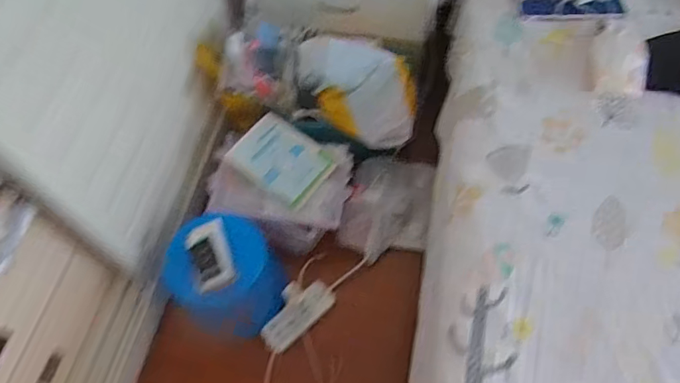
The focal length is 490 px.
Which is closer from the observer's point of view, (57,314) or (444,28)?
(57,314)

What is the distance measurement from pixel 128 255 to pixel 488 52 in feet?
3.076

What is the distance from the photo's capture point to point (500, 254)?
2.818 feet

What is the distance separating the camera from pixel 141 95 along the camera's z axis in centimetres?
107.5

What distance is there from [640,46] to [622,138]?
0.240m

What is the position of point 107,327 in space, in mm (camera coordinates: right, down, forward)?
(-560, 327, 1180)

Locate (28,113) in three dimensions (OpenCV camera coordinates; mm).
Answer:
(-494, -124, 779)

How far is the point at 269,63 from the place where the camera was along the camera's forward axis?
4.057ft

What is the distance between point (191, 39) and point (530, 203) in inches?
35.31

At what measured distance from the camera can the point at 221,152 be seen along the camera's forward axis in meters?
1.286

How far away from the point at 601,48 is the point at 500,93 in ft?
0.793

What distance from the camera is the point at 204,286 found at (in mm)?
1036

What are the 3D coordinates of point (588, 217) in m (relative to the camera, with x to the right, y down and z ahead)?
(0.452, 0.047, 0.893)

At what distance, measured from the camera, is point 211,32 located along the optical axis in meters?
1.327

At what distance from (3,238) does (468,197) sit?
833 millimetres

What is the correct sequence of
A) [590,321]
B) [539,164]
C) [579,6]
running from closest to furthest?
[590,321], [539,164], [579,6]

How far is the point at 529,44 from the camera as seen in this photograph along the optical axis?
1098mm

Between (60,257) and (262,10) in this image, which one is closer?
(60,257)

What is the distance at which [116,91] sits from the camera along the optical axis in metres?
0.986

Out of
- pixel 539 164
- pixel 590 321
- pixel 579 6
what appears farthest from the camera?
pixel 579 6

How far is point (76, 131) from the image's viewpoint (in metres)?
0.891

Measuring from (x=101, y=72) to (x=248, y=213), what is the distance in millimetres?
468

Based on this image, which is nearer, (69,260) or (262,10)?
(69,260)
